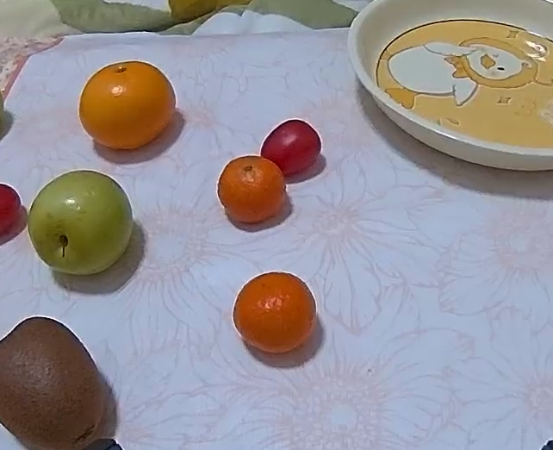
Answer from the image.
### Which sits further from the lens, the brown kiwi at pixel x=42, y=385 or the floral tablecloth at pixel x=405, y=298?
the floral tablecloth

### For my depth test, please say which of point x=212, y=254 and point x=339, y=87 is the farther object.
point x=339, y=87

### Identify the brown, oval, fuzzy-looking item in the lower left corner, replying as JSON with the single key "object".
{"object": "kiwi"}

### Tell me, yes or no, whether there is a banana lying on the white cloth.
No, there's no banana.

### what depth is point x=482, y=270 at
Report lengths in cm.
roughly 31.7 centimeters

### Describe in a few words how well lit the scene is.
Evenly lit, with soft shadows

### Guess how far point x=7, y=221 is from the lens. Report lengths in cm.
roughly 34.7 centimeters

